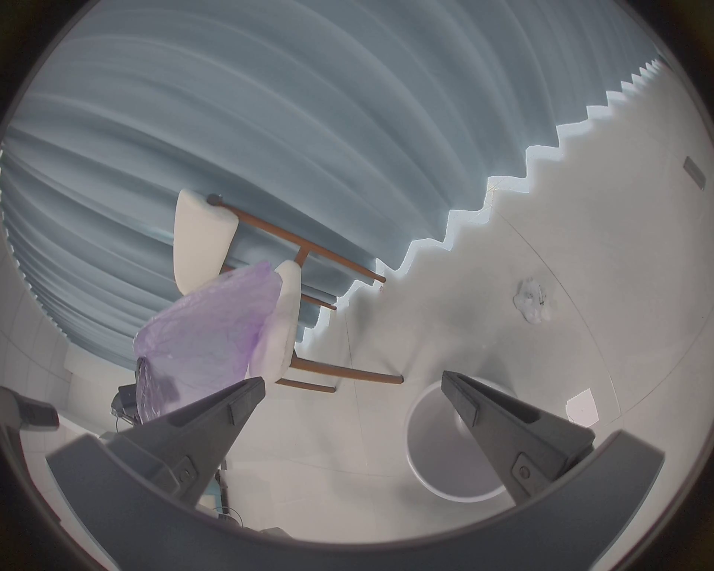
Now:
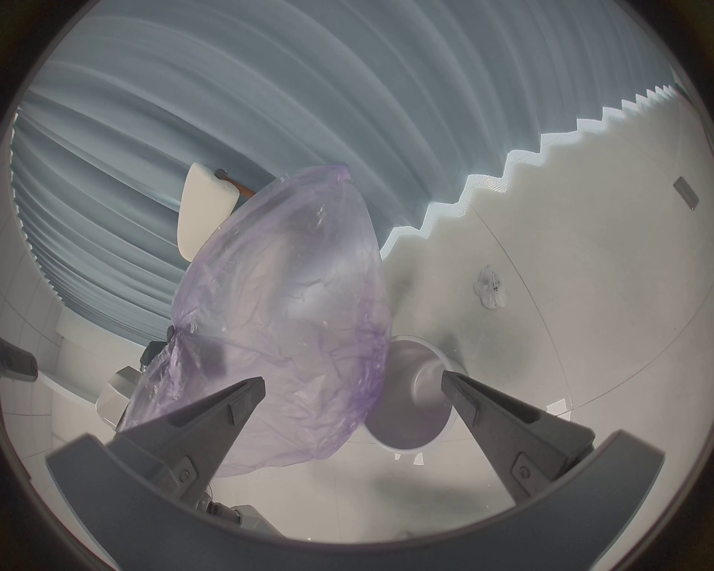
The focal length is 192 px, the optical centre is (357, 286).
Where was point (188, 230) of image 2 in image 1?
[182, 264]
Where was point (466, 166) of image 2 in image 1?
[486, 167]
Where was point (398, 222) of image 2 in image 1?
[416, 234]
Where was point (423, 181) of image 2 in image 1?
[442, 187]
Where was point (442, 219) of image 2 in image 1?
[465, 228]
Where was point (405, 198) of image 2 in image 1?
[425, 208]
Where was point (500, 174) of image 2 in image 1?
[523, 174]
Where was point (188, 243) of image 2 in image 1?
[185, 278]
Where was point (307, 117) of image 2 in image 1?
[311, 123]
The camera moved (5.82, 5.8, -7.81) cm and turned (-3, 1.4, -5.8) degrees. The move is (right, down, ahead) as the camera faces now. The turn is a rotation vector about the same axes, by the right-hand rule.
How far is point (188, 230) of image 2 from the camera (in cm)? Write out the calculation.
Same point in image 1: (182, 264)
Lens distortion: too large to triangulate
Estimated depth ≈ 59.4 cm
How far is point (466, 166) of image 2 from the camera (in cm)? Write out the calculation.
Same point in image 1: (486, 167)
Lens distortion: too large to triangulate
Estimated depth ≈ 60.0 cm
